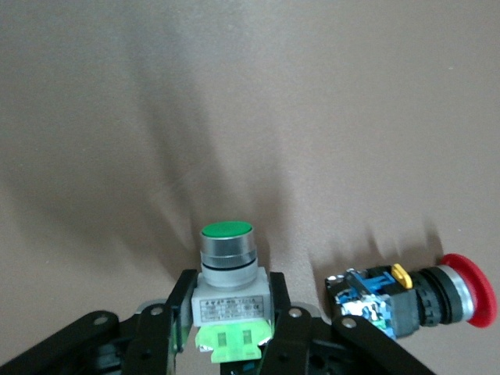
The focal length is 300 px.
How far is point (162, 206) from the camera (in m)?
0.153
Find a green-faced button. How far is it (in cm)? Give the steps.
Pixel: (221, 230)
Edges: (202, 231), (251, 227)
Span in pixels = √((251 − 202)² + (231 − 227)²) = 49 px
Physical span ≈ 2.3 cm
Distance = focal length × physical span ÷ span in pixels = 300 × 2.3 ÷ 49 = 14.1 cm
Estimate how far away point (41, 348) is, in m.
0.096
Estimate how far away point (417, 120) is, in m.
0.159
